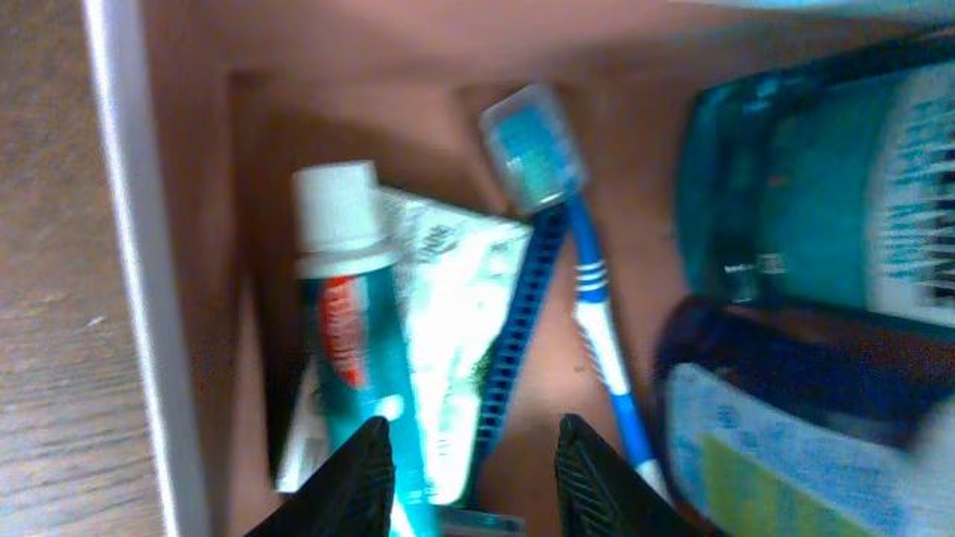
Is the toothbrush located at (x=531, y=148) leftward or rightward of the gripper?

right

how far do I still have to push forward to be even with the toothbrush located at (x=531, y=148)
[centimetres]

8.3 cm

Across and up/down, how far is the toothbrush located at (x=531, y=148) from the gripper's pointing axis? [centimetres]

1.8 cm right, 3.9 cm up

